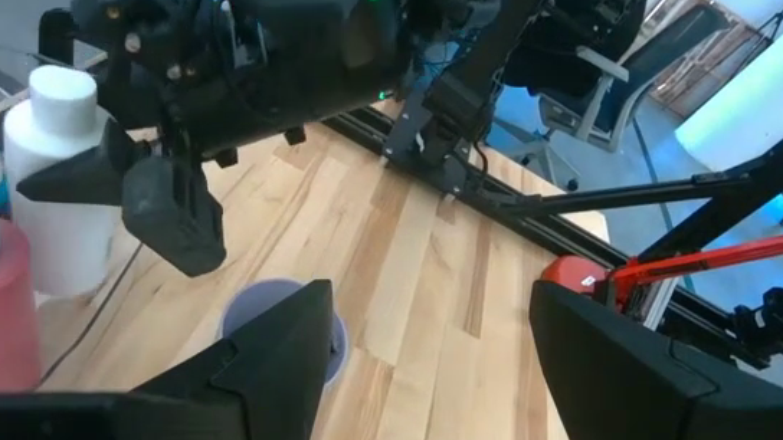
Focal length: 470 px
Which of the gripper's sides, left or right, faces the white bottle seen at (55, 122) from the wrist camera's view?

left

Which way would a fan aimed from the purple cup at the white bottle seen at (55, 122) push the air, right or left as seen by the camera?

left

Is the purple cup closer to the image's right edge than to its left edge?

no

